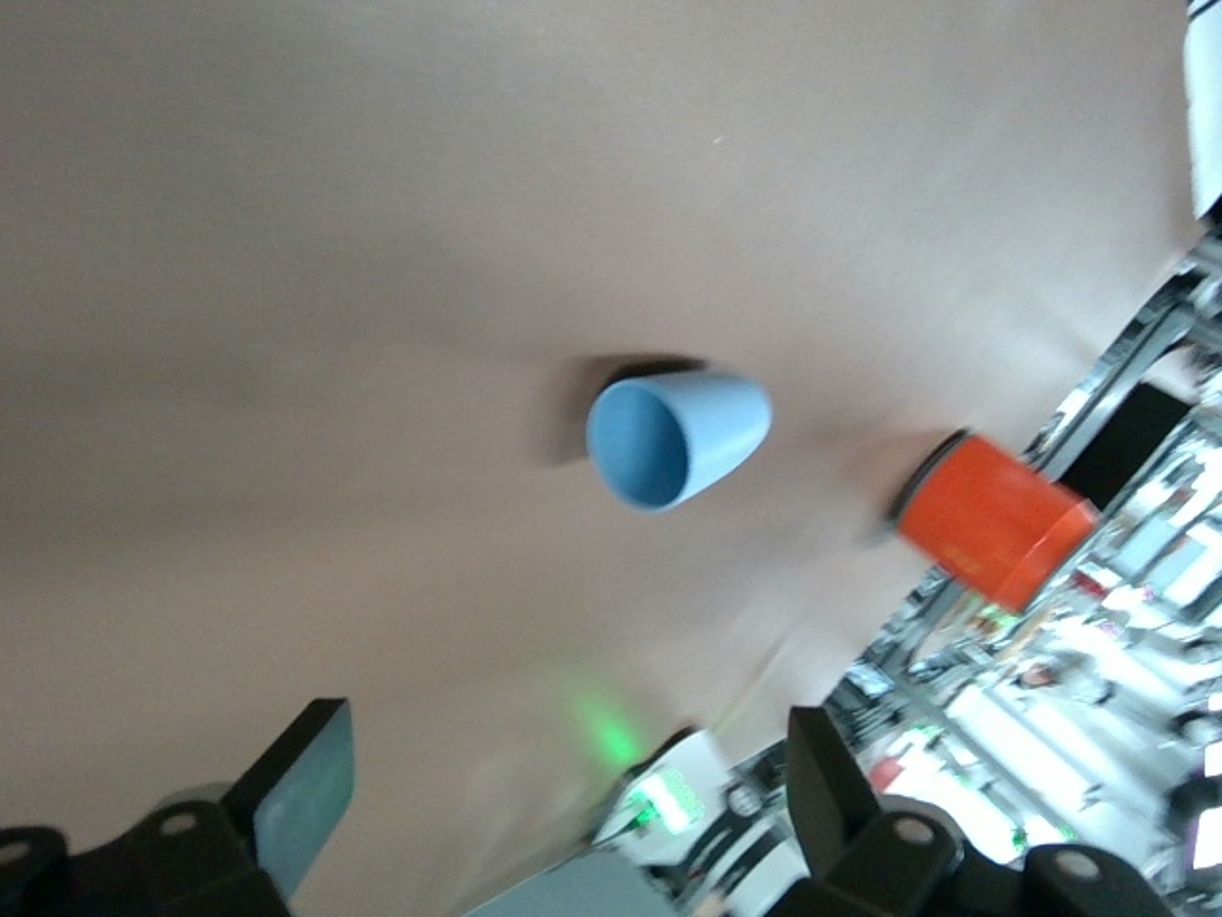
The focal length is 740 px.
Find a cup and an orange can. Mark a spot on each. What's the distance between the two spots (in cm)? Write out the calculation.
Cup: at (638, 434), depth ≈ 45.8 cm
Orange can: at (999, 526), depth ≈ 95.5 cm
Difference across the image ≈ 49.3 cm
Depth difference = 95.5 - 45.8 = 49.7 cm
Total distance = √(difference across the image² + depth difference²) = √(49.3² + 49.7²) = 70.0 cm
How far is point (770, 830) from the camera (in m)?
0.922
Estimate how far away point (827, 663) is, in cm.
141.0
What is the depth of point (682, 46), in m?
0.331
